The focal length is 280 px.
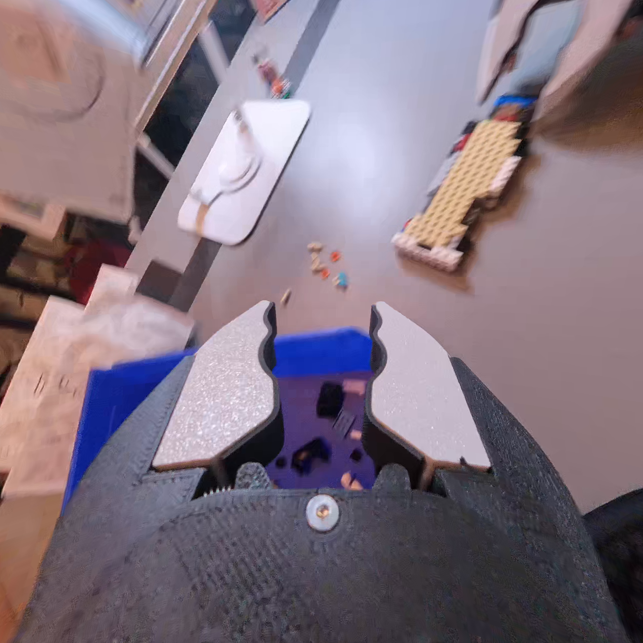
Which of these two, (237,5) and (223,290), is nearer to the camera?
(223,290)

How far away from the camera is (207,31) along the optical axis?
1.033ft

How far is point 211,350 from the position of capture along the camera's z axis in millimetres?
95

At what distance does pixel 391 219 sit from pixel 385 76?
20.6 cm

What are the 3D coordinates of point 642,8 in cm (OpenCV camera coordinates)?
(23.8, -23.3, 20.5)

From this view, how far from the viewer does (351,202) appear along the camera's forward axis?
32.7 centimetres

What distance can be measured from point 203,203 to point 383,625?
0.492 meters

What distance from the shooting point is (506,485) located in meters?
0.057

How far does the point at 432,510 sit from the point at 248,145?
49.0 centimetres

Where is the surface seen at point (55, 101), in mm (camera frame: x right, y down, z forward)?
(-190, -157, 200)

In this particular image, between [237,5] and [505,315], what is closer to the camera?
[505,315]

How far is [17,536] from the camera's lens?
424 millimetres

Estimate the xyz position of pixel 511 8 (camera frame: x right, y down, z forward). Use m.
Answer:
(0.149, -0.246, 0.218)

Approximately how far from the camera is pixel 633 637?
151mm

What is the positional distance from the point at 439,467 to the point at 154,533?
0.057 metres

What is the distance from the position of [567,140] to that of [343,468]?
358 mm

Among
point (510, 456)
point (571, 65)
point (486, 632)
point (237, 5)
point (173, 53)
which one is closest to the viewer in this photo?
point (486, 632)

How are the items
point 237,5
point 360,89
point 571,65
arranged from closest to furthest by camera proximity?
1. point 571,65
2. point 360,89
3. point 237,5

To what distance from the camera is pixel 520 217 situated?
24.7cm

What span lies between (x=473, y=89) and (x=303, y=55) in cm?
28.2

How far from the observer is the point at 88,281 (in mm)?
1673

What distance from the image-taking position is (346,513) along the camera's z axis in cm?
5.0

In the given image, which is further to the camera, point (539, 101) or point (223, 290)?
point (223, 290)
